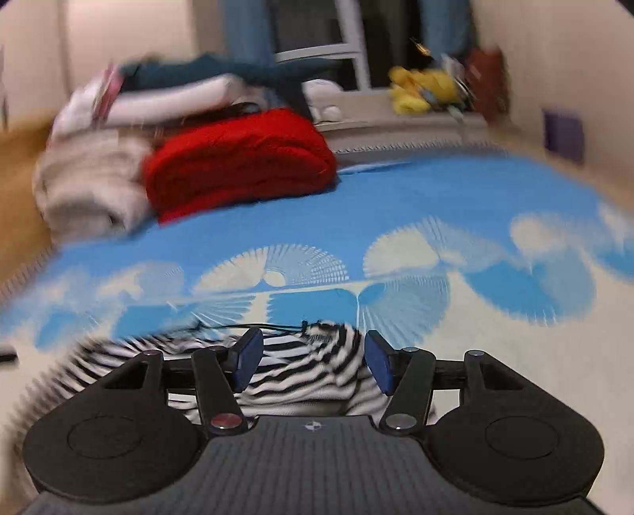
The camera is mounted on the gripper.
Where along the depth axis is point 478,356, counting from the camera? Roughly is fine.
8 cm.
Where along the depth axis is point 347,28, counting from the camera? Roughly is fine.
161 cm.
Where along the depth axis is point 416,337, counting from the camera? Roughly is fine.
34 cm.
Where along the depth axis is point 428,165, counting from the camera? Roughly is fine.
93 cm.
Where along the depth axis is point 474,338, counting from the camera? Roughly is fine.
32 cm.
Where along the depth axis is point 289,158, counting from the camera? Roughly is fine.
75 cm.
